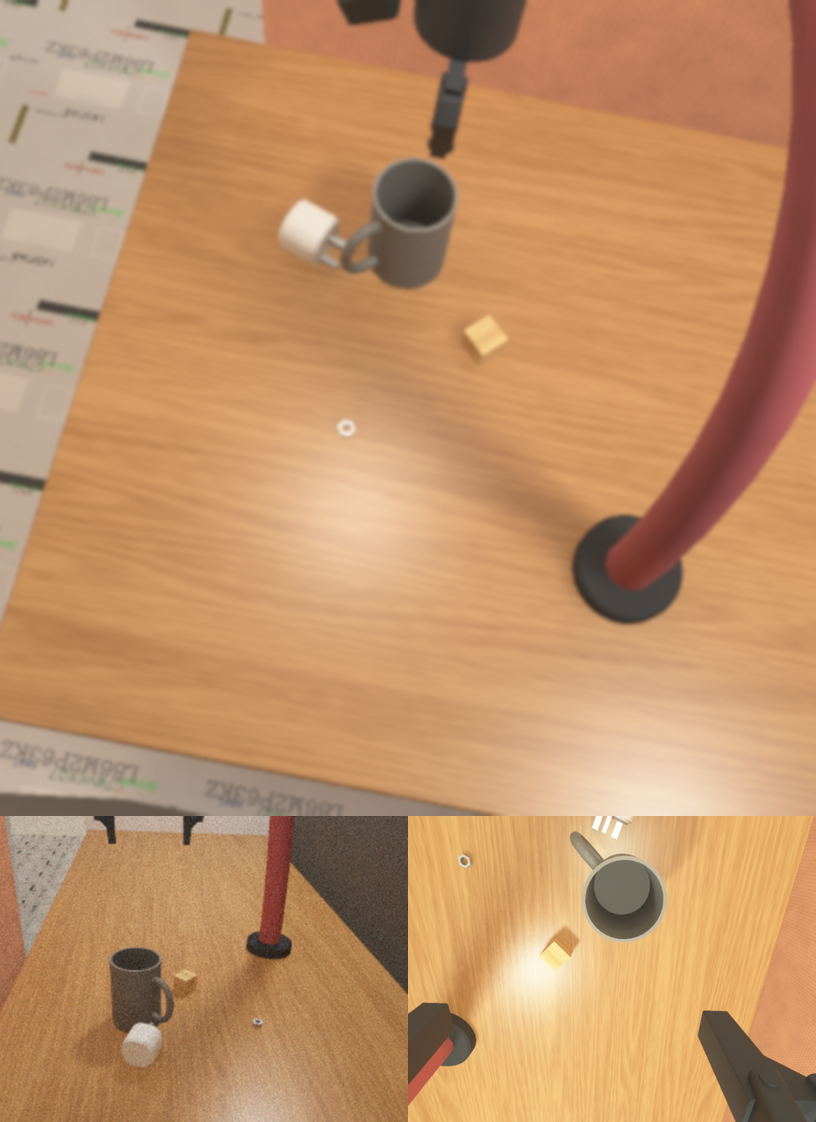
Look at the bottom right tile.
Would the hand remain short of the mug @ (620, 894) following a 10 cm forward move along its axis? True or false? true
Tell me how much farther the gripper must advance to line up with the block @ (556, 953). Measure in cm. Moving straight along its axis, the tool tip reaches the level of the block @ (556, 953) after 23.3 cm.
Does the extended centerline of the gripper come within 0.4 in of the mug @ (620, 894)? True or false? false
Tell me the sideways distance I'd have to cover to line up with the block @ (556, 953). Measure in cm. The off-center distance of the block @ (556, 953) from the gripper centerline is 5.5 cm to the left.
